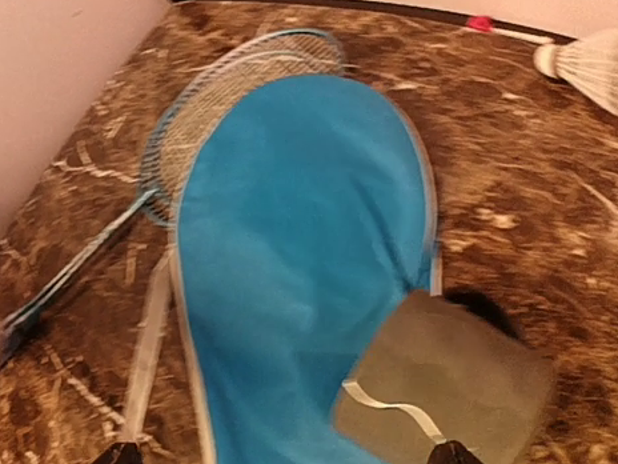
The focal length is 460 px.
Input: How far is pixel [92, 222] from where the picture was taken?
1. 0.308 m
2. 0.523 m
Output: 2.
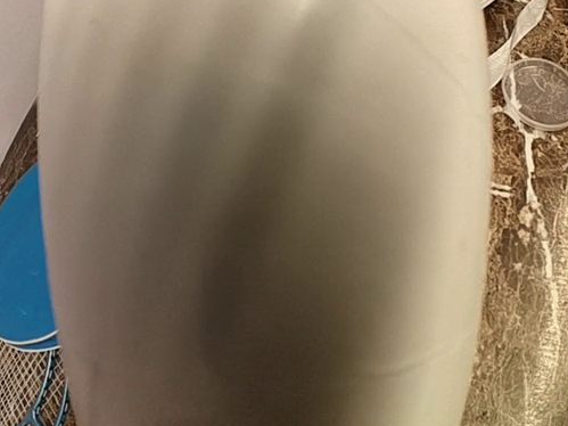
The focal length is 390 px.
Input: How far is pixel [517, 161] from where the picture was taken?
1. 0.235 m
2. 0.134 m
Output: 1.
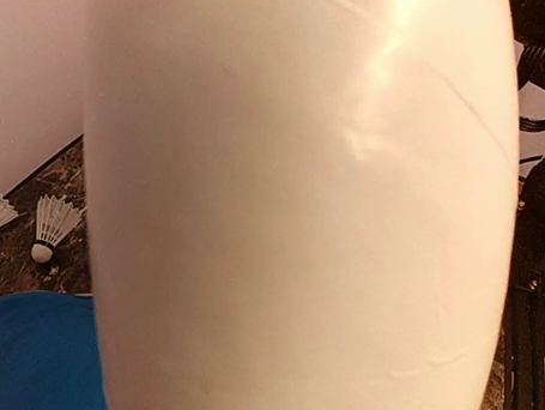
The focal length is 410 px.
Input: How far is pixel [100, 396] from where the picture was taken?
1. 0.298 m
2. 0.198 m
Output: 1.
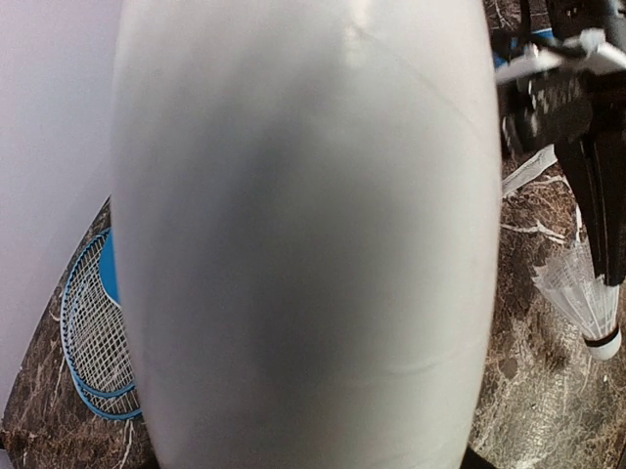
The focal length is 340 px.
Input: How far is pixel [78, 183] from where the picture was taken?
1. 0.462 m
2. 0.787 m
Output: 1.
